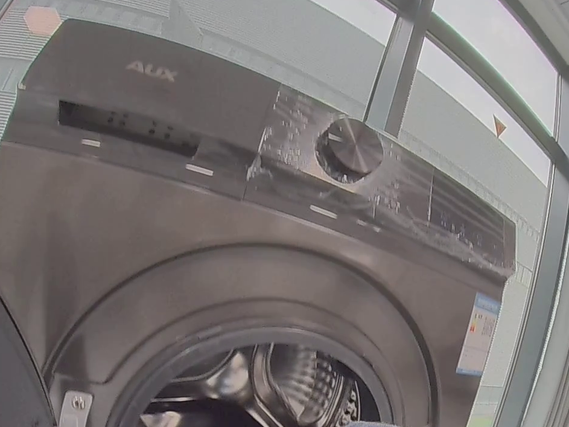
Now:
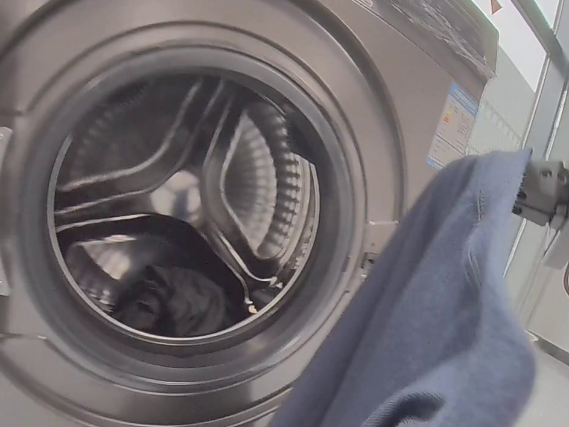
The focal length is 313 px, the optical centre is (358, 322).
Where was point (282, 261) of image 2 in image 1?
[320, 424]
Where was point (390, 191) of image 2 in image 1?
[424, 404]
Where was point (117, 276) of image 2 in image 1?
out of view
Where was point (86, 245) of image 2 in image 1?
[143, 418]
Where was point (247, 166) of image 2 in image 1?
[289, 346]
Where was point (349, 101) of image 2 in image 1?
[385, 341]
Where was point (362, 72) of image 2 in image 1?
[396, 313]
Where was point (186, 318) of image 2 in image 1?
out of view
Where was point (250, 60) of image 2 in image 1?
[299, 330]
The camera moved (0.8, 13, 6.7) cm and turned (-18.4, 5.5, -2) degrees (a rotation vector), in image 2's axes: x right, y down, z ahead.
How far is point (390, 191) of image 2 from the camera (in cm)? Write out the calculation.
Match in image 1: (424, 404)
Lens distortion: too large to triangulate
Depth by eye ≈ 34.8 cm
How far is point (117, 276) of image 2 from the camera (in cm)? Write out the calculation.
Match in image 1: out of view, so can't triangulate
Depth by eye ≈ 44.9 cm
